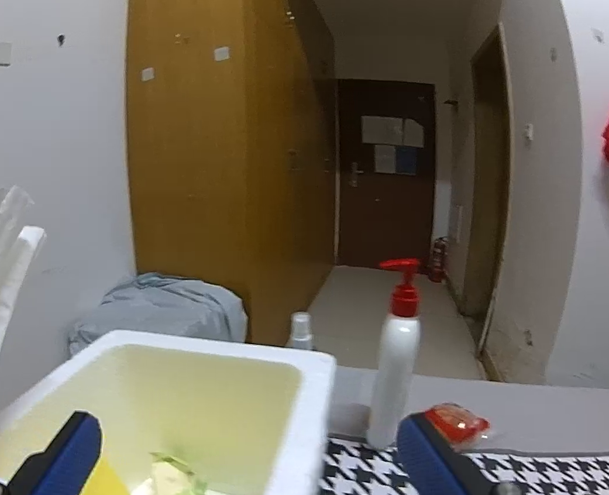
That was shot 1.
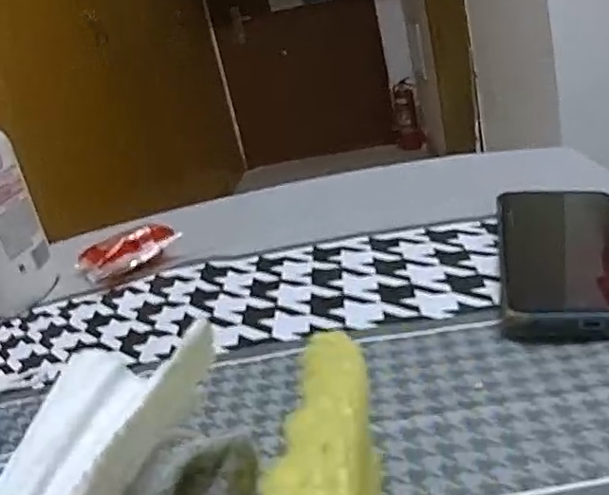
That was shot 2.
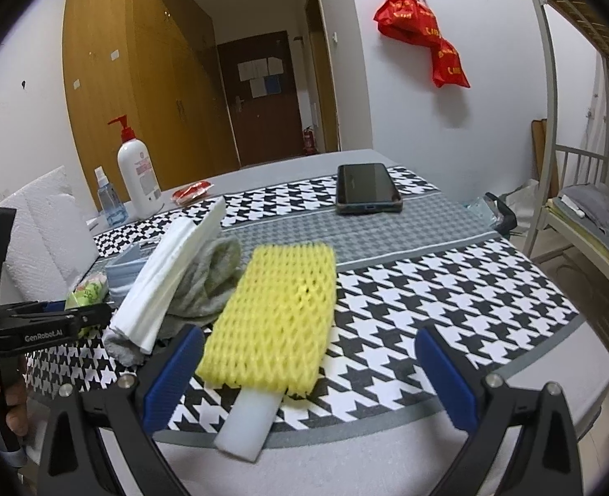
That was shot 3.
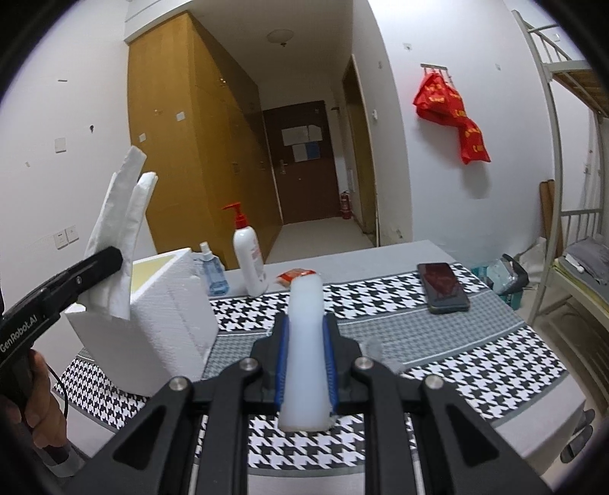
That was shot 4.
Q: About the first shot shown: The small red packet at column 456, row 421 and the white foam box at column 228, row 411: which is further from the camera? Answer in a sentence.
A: My answer is the small red packet.
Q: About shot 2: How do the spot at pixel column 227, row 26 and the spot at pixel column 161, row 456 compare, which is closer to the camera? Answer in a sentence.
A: The spot at pixel column 161, row 456 is nearer.
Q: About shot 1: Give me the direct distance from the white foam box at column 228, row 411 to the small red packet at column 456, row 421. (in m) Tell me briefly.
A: ~0.273 m
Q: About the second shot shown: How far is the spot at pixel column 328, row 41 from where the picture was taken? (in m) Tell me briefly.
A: Somewhere near 3.650 m.
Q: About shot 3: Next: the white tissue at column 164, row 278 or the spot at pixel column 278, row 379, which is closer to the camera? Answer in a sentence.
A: It's the spot at pixel column 278, row 379.
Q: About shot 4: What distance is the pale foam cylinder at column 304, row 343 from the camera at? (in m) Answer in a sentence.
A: It's roughly 0.112 m from the lens.
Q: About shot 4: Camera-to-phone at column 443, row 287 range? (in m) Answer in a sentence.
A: The phone at column 443, row 287 sits about 0.371 m away.
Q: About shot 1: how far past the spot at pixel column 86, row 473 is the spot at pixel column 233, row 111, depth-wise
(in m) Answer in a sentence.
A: The gap is 1.251 m.
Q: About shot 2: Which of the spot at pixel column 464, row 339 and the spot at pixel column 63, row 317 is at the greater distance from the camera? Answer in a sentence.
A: The spot at pixel column 63, row 317 is more distant.
